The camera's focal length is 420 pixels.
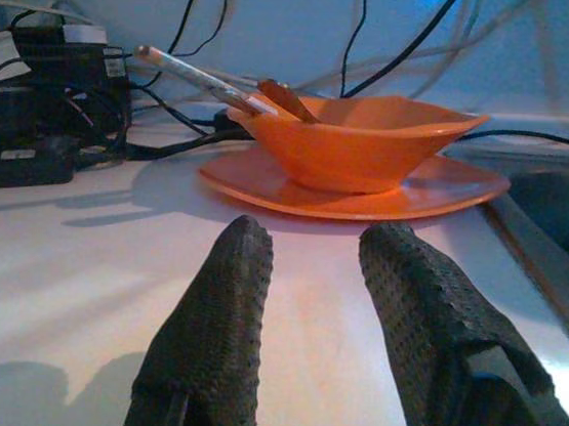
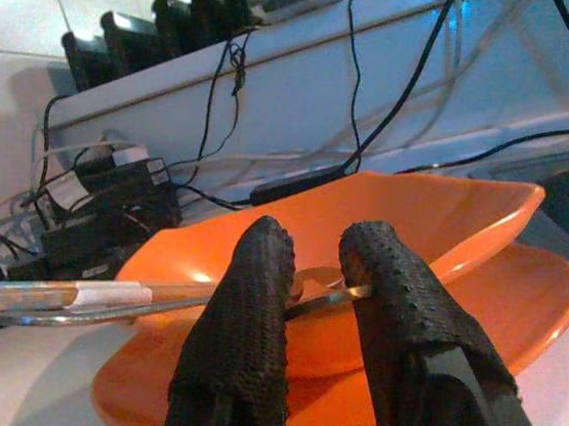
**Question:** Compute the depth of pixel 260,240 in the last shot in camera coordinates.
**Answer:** approx. 3.5 inches

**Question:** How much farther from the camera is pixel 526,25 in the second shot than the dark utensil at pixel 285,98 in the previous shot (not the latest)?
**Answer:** 8.0 inches

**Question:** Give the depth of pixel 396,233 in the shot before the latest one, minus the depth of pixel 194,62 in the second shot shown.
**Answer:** -19.0 inches

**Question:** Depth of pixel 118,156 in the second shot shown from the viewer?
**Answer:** approx. 22.7 inches

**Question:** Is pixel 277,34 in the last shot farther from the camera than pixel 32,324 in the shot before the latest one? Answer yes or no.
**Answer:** yes

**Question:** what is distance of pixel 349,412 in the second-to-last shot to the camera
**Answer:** approx. 5.1 inches

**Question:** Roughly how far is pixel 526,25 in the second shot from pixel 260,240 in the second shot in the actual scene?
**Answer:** approx. 20.3 inches

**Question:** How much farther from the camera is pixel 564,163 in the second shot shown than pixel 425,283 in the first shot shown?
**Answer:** 13.8 inches

